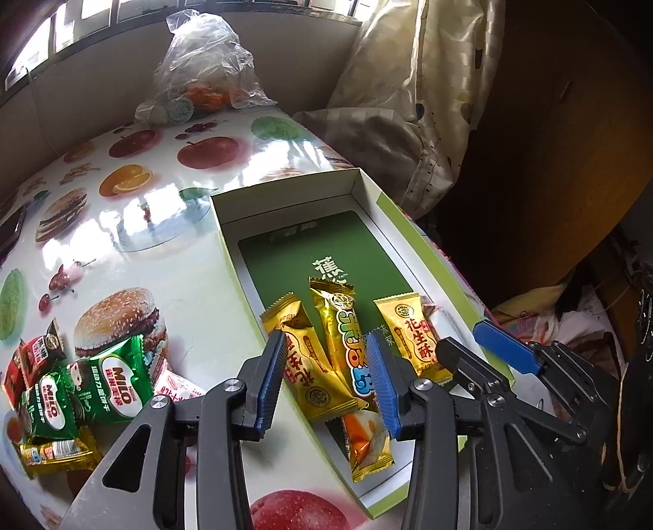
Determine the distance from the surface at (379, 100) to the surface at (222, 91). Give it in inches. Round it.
16 in
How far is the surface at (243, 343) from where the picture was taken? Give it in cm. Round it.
16 cm
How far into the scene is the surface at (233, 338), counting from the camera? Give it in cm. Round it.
16 cm
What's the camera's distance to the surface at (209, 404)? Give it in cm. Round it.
7 cm
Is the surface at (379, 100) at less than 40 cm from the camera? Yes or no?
no
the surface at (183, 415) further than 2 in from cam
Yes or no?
yes
